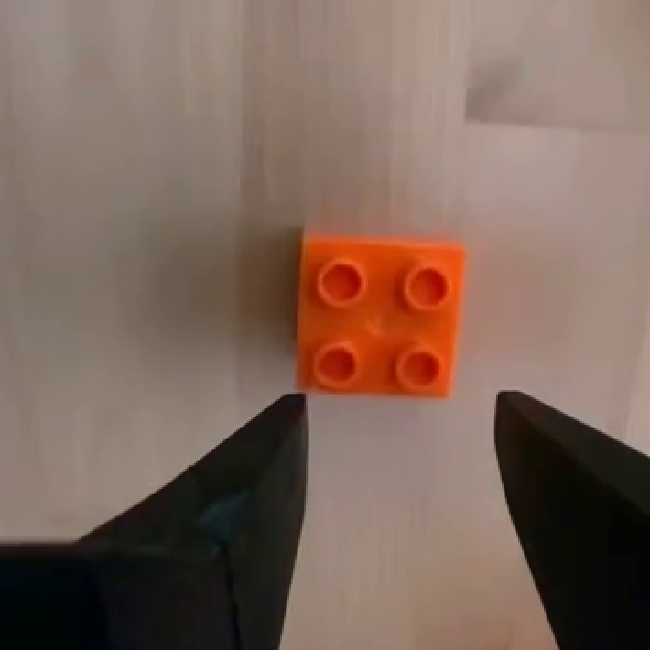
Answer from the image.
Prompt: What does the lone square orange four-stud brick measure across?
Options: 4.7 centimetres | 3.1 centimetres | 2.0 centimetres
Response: 3.1 centimetres

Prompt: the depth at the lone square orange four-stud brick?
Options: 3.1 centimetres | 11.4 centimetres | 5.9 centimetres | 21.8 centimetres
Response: 11.4 centimetres

